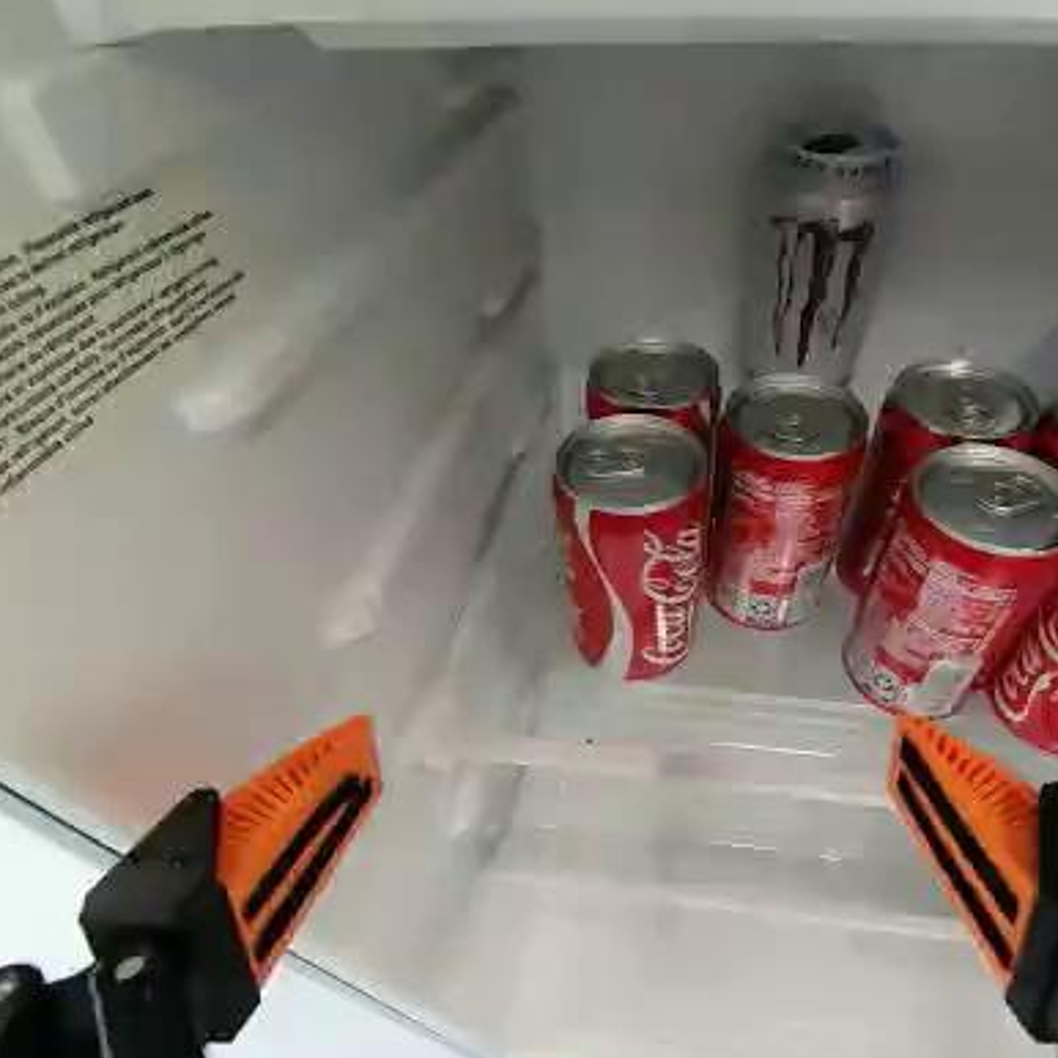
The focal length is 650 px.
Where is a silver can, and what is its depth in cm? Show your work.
Location: (823, 231)
Edges: (752, 240), (882, 261)
Span in pixels = √((882 - 752)² + (261 - 240)²) = 132 px
Real span ≈ 6.3 cm
Distance from the camera = focal length × real span / span in pixels = 650 × 6.3 / 132 = 31.0 cm
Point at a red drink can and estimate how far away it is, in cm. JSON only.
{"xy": [634, 472], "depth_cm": 22.6}
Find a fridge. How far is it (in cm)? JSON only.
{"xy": [152, 396], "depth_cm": 13.6}
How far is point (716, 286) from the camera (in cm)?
38.6
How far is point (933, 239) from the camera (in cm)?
35.1
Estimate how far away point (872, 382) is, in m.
0.412
